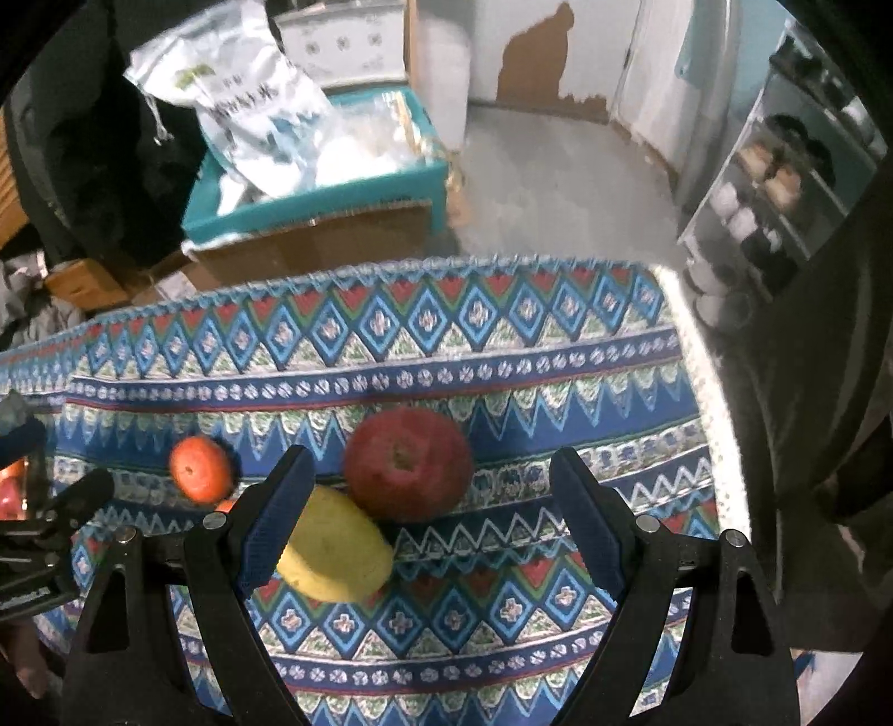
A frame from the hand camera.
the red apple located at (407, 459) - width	6.8 centimeters
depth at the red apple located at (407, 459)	16.5 centimeters
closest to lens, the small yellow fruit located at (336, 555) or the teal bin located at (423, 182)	The small yellow fruit
